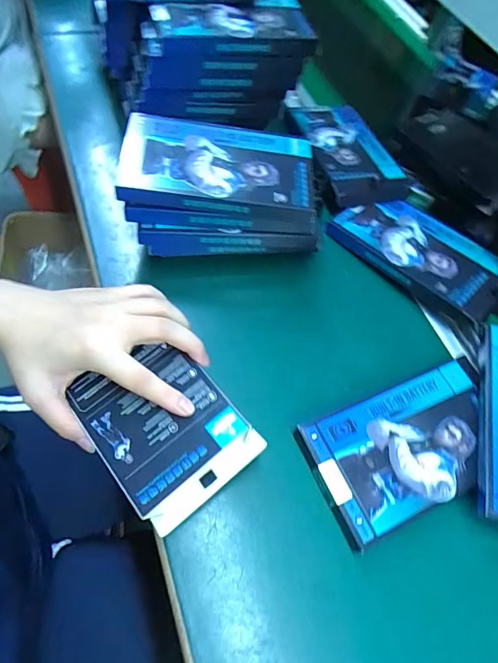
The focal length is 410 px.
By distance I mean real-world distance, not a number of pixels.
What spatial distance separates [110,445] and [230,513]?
0.327 feet

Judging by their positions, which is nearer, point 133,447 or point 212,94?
point 133,447

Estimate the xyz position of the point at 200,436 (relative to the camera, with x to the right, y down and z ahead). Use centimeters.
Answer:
(-3.5, 7.6, 29.4)

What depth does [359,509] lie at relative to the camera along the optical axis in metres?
0.29

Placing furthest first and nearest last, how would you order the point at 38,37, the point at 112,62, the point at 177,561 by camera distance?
1. the point at 38,37
2. the point at 112,62
3. the point at 177,561

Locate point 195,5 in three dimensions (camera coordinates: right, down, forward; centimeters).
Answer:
(-5.6, -33.9, 42.4)

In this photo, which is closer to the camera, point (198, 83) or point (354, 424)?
point (354, 424)

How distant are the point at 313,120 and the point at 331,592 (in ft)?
1.73

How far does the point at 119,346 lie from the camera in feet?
0.98

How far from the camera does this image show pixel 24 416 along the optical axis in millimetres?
494

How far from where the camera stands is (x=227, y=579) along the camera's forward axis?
0.28 meters

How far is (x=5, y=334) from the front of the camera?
298mm

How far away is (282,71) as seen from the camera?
0.43 metres

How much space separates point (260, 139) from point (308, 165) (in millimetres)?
51

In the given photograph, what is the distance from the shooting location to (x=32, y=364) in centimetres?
29.4

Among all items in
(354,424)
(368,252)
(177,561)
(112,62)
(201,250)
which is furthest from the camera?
(112,62)

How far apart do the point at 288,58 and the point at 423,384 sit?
0.36m

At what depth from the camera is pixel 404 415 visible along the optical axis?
333mm

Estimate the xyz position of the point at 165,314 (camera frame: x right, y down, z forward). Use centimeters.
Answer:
(-6.5, -1.4, 31.7)

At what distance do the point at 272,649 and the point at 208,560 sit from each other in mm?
66

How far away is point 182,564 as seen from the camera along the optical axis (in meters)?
0.27

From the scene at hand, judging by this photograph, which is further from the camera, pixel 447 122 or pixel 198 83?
pixel 447 122

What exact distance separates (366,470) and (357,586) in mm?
77
